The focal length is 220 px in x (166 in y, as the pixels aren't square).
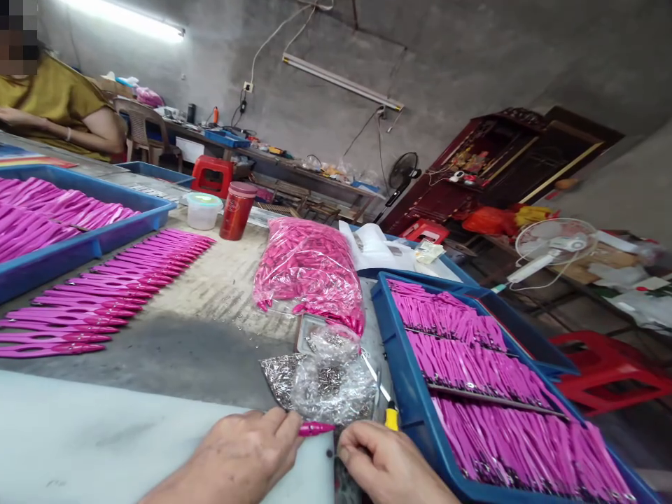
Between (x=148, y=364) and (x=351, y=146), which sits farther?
(x=351, y=146)

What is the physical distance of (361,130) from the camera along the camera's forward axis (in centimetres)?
233.4

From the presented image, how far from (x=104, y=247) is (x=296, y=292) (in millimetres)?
370

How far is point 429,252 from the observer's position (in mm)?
916

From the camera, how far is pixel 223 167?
1.75 metres

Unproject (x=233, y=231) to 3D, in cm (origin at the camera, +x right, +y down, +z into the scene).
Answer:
(-27.1, -7.0, 54.2)

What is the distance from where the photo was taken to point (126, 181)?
609mm

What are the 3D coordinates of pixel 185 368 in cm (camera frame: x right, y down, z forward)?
(-19.2, 19.8, 25.0)

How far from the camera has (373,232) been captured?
0.78 m

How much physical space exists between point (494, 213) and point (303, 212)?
183.9cm

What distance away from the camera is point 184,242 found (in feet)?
1.45

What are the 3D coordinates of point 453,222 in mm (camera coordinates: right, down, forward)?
(1602, -542, 3294)

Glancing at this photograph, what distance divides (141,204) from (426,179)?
2.63 m

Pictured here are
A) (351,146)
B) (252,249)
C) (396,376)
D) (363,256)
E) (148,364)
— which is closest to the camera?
(148,364)

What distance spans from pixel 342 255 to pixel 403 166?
2230 millimetres

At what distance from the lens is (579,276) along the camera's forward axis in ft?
6.24

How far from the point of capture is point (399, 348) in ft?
1.24

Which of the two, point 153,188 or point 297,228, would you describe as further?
point 153,188

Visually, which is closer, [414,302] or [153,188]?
[414,302]

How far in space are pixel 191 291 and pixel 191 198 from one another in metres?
0.29

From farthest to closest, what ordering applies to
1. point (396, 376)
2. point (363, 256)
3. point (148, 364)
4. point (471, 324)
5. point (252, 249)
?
1. point (363, 256)
2. point (252, 249)
3. point (471, 324)
4. point (396, 376)
5. point (148, 364)

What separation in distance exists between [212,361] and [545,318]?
3.13 m

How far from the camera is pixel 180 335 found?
0.931 ft
